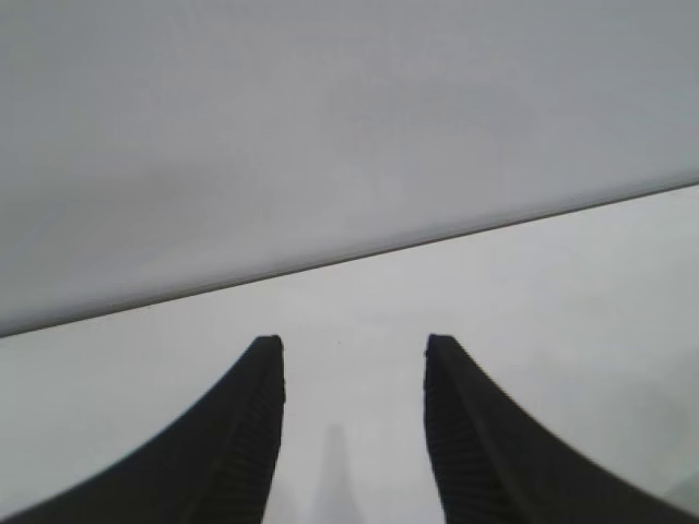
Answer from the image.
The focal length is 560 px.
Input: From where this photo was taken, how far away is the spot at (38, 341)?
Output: 27 centimetres
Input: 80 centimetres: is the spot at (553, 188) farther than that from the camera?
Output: no
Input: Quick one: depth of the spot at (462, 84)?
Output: 25 centimetres
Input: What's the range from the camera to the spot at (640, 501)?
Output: 7 centimetres
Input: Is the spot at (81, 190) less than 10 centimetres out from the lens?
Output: no
